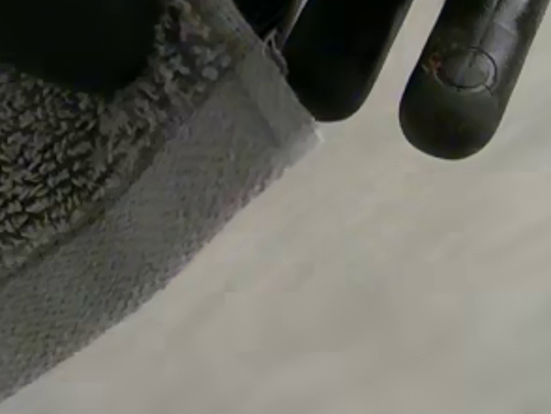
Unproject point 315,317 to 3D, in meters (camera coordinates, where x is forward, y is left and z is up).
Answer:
(0.563, -0.029, -0.081)

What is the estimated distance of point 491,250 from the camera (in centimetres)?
56.5

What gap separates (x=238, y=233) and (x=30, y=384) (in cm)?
19.5

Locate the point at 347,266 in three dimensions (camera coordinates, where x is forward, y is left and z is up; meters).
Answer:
(0.561, -0.052, -0.043)

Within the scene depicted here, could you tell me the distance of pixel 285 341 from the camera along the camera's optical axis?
56.3cm

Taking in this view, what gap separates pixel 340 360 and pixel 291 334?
0.041 m

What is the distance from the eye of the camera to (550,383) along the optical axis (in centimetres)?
57.4

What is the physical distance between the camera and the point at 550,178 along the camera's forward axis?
564 mm

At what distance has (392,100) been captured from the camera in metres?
0.553

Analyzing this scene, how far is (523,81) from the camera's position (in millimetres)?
558

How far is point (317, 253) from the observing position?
1.835 feet

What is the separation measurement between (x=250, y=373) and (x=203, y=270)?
0.084 metres

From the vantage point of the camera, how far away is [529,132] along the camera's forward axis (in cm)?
56.1

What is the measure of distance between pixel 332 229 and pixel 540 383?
191mm

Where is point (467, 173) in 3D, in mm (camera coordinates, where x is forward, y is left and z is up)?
(561, -142, 26)

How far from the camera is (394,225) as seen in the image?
561 millimetres
